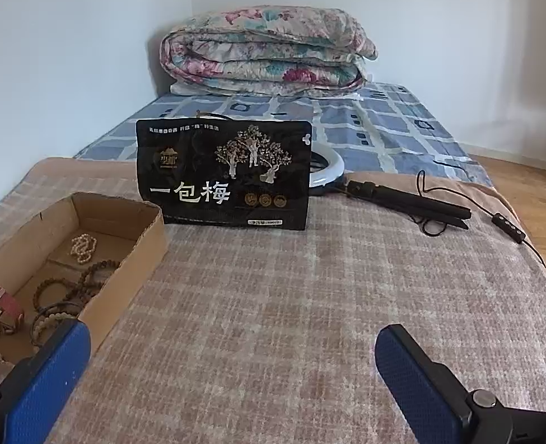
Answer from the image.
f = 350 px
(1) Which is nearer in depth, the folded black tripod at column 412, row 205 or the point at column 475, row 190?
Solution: The folded black tripod at column 412, row 205.
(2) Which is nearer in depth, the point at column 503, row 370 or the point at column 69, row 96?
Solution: The point at column 503, row 370.
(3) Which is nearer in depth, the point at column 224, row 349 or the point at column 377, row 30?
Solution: The point at column 224, row 349.
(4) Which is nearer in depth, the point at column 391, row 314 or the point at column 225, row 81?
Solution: The point at column 391, row 314.
